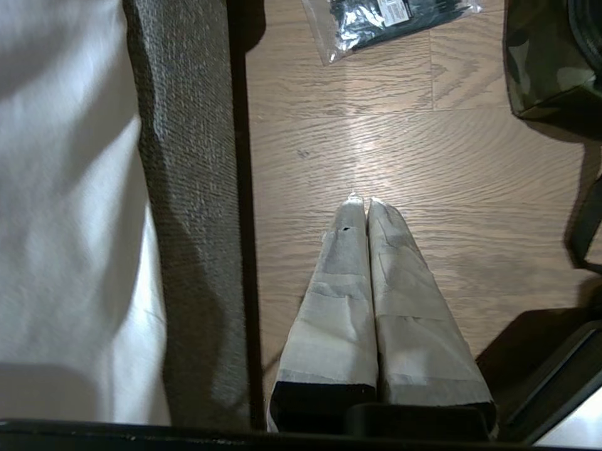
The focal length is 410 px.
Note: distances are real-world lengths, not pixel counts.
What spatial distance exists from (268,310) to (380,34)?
1.367 feet

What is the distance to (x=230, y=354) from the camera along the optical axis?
1.348ft

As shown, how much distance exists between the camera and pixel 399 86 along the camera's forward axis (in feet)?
1.848

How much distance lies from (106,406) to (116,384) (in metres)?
0.011

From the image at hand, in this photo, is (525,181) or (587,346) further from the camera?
(525,181)

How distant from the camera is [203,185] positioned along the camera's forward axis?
14.11 inches

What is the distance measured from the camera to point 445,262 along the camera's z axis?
557 mm

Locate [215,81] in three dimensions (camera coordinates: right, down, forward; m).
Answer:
(-0.084, -0.143, 0.411)

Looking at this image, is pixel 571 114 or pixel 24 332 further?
pixel 571 114

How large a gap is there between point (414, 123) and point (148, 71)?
0.386m

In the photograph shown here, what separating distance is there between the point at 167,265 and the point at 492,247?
44.2 cm

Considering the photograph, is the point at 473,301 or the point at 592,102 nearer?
the point at 592,102

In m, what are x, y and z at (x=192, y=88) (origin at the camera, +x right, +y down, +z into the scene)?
(-0.089, -0.113, 0.345)

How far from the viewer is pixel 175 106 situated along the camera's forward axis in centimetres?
31.0

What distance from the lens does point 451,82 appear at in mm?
554

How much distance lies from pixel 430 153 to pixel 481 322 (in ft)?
0.810

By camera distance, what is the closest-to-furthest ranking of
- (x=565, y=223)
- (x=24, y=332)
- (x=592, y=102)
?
(x=24, y=332), (x=592, y=102), (x=565, y=223)

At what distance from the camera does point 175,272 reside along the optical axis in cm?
30.0

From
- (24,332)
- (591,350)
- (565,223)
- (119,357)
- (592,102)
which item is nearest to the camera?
(24,332)

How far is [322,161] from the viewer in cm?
57.8

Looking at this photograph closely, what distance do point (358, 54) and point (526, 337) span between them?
0.460 metres

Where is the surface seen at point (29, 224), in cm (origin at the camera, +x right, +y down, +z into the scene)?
(-11.2, 0.0, 17.4)

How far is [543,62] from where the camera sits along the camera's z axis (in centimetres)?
44.9
